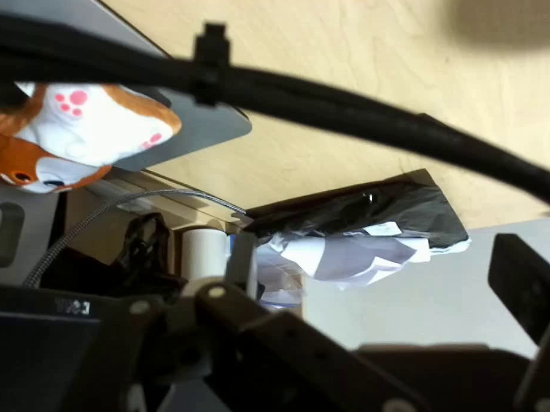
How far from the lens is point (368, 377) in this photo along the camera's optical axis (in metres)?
0.07

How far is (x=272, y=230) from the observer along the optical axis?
1.988 feet

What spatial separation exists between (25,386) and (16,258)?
0.393 feet

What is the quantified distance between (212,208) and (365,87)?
30.4 centimetres

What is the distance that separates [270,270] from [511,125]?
48.7 centimetres

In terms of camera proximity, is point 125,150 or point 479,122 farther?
point 479,122

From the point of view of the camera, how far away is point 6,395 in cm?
24.2

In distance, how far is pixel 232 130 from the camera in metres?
0.38

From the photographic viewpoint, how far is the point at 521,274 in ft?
0.45

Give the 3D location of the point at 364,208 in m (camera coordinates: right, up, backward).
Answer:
(0.114, -0.003, -0.547)

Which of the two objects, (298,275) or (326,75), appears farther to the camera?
(298,275)

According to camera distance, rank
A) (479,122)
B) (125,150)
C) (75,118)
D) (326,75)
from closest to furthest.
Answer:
(75,118) < (125,150) < (326,75) < (479,122)

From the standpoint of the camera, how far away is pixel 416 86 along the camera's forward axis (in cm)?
34.7

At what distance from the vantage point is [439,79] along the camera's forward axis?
339 millimetres

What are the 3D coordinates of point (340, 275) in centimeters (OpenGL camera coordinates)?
(9.8, -10.4, -64.4)

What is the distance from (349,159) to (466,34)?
19.7 centimetres

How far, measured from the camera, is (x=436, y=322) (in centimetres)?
134.4

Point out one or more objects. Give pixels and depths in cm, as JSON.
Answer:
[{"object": "plush toy", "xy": [96, 124], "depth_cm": 27.0}]
